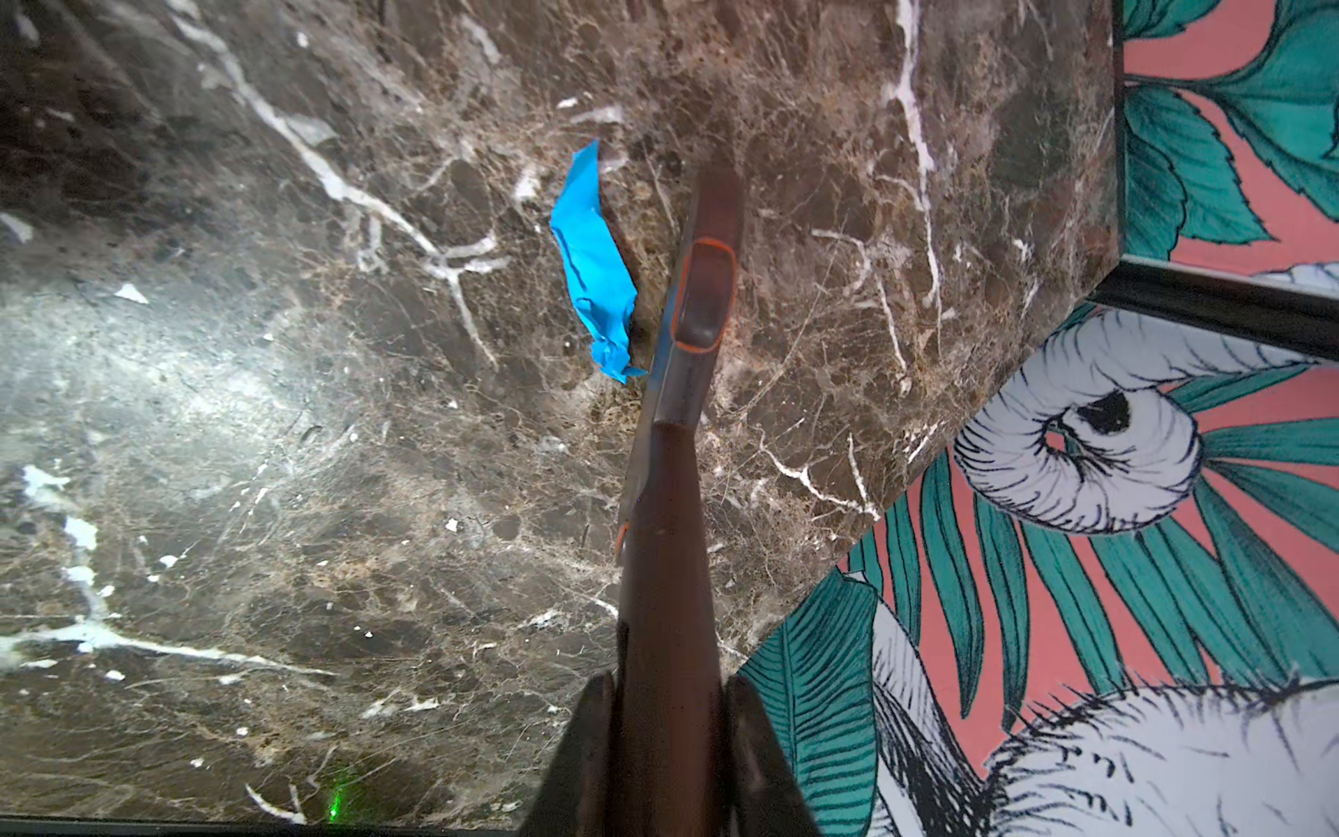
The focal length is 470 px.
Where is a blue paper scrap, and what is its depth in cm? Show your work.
Location: (602, 291)
Edge pixels: (565, 272), (621, 258)
Apparent span = √((621 - 565)² + (272 - 258)²) = 58 px
True span ≈ 2.7 cm
Distance from the camera = focal length × true span / apparent span = 470 × 2.7 / 58 = 21.9 cm
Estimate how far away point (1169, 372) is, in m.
0.416
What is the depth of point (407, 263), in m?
0.196
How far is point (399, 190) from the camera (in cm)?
18.4
